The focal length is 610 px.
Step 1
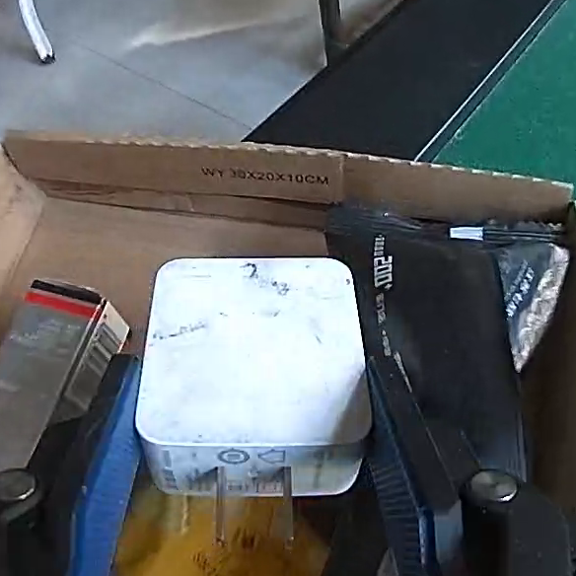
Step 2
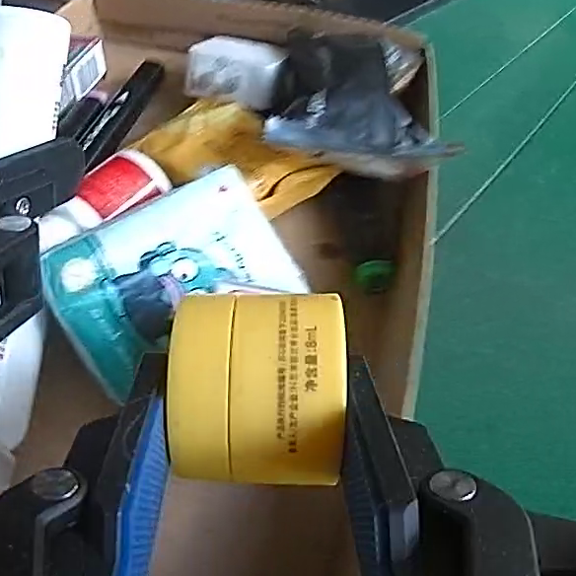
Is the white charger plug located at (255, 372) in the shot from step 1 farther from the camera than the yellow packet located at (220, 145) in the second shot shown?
no
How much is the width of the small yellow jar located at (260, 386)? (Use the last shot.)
approximately 32 mm
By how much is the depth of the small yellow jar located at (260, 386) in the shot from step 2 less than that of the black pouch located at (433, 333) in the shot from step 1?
27 mm
